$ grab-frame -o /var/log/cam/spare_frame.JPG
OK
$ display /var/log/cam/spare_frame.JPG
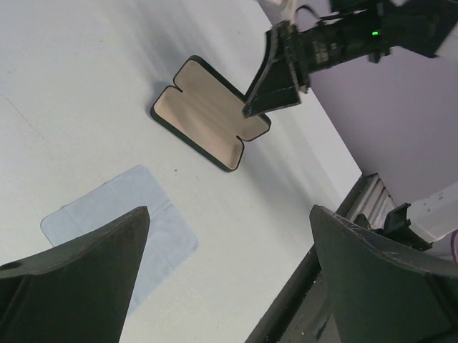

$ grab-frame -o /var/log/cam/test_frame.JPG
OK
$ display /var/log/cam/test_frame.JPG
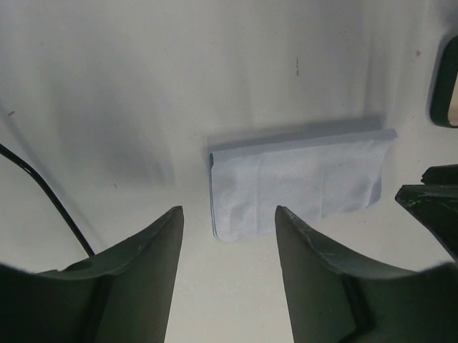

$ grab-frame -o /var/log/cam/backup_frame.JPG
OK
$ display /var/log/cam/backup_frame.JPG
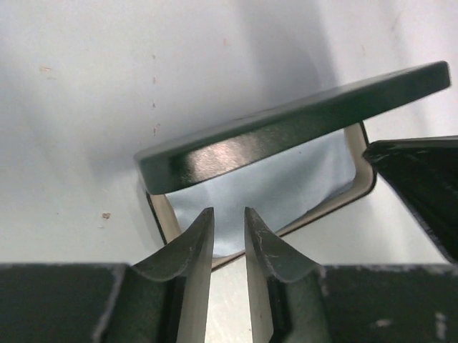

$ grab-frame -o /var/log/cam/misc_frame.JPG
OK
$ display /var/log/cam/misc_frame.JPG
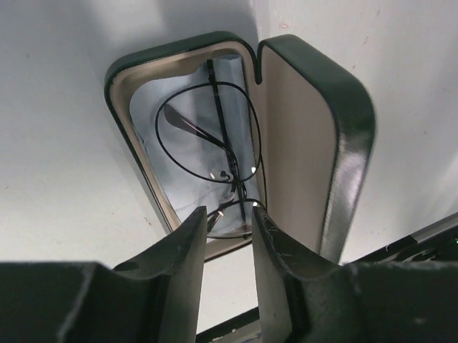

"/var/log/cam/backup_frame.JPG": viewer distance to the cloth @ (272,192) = 198 millimetres
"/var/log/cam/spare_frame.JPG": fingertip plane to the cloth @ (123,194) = 116 millimetres
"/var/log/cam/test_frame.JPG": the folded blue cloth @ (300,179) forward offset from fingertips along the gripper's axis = 38 millimetres
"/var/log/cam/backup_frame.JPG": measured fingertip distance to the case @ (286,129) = 59 millimetres
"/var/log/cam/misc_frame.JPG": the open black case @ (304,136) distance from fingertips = 63 millimetres
